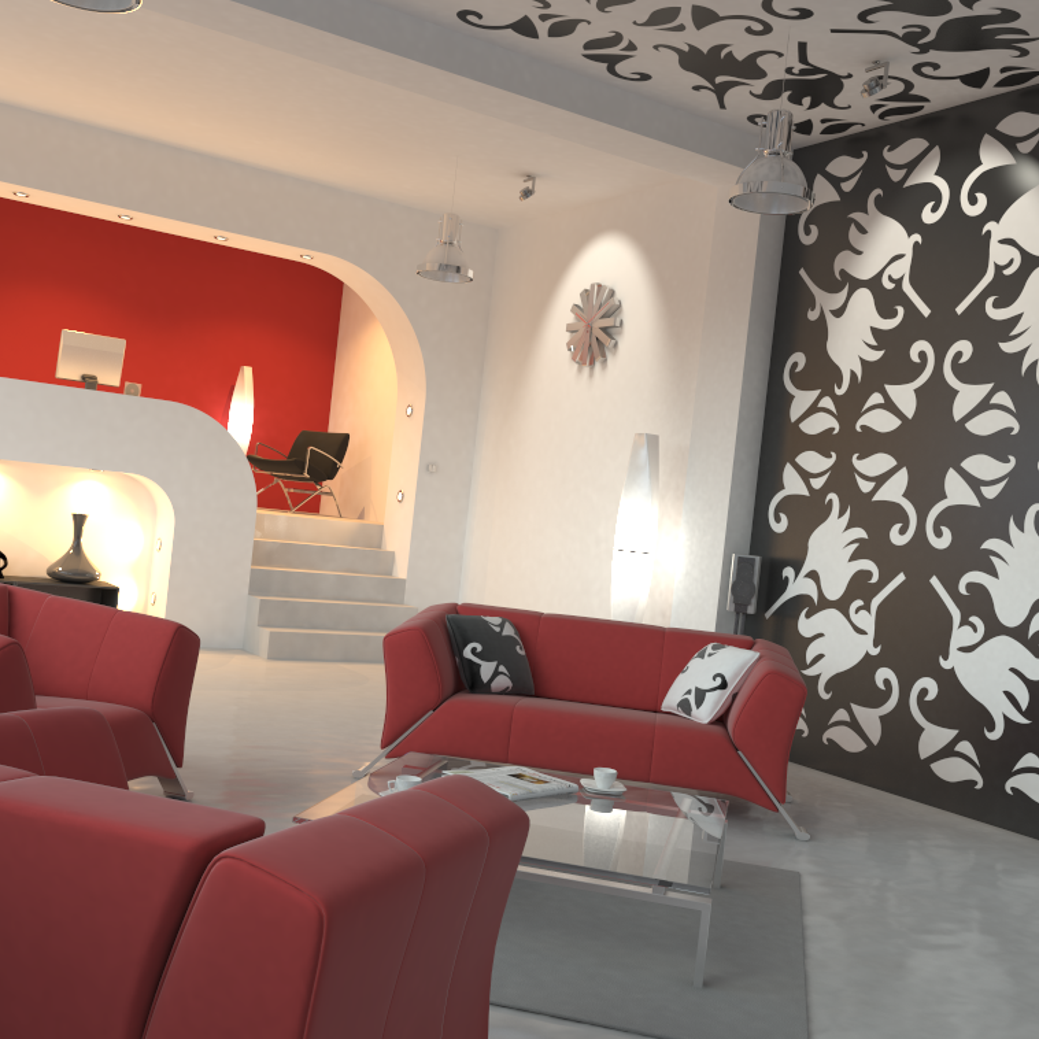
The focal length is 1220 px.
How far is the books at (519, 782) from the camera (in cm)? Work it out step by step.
Edges: (445, 774), (577, 788)
True size ≈ 44.3 cm
Size in pixels = √((577 - 445)² + (788 - 774)²) = 133 px
Distance from the camera = focal length · true size / size in pixels = 1220 · 44.3 / 133 = 406.4 cm
